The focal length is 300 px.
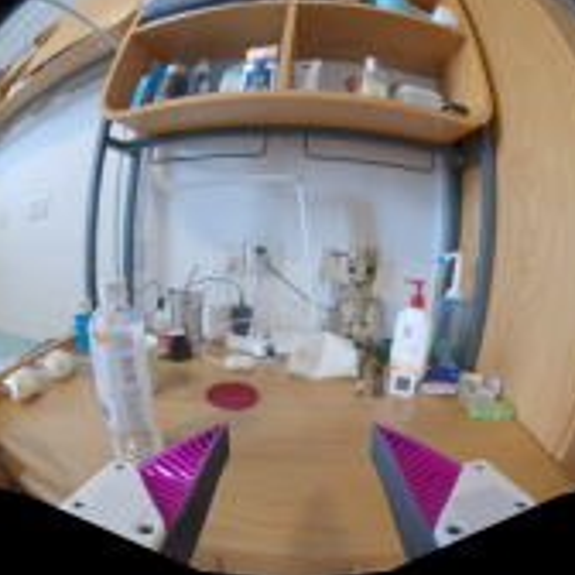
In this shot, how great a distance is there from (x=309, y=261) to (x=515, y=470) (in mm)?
578

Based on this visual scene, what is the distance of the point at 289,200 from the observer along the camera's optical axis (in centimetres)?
73.0

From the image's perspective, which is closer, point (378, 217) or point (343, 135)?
point (343, 135)

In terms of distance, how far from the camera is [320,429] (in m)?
0.380

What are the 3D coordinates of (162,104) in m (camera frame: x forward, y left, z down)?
(0.452, 0.238, -0.354)

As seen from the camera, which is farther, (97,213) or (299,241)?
(299,241)

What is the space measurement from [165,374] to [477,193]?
76.0 centimetres

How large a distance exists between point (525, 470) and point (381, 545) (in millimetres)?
235

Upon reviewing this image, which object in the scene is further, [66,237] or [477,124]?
[66,237]

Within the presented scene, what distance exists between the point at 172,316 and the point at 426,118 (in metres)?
0.679

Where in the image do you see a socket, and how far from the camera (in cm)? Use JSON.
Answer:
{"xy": [231, 261], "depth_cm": 75.2}

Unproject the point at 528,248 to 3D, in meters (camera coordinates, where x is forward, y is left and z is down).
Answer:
(0.377, -0.405, -0.077)

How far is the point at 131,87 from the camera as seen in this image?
0.538 m

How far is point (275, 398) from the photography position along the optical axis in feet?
1.511

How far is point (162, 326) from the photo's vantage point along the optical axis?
0.726 metres

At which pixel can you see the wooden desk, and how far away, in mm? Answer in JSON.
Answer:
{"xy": [289, 477], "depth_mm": 283}

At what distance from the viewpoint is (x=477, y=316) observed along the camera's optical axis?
519 mm

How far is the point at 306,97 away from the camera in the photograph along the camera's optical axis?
44.3 cm

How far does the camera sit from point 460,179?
63.2 cm
